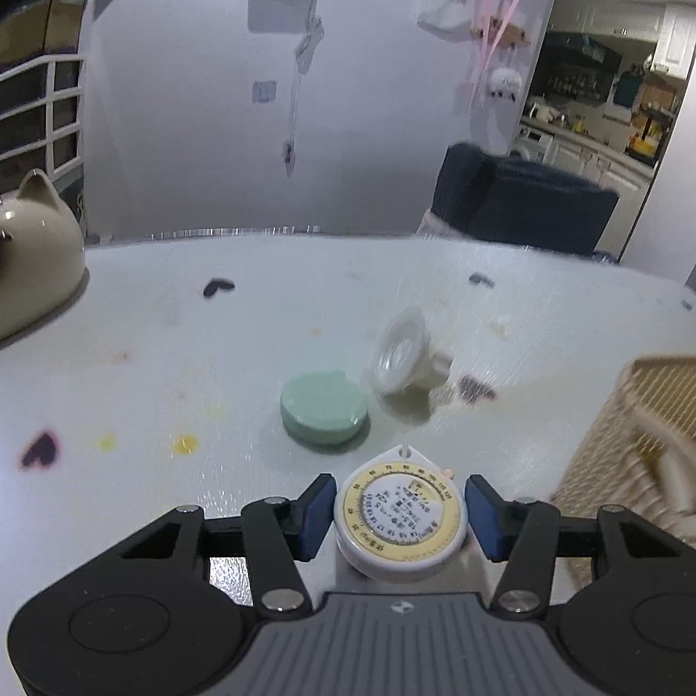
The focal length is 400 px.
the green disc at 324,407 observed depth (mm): 221
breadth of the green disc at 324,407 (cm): 5
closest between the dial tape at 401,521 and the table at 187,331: dial tape
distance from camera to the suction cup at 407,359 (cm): 24
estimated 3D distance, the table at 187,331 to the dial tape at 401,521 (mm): 224
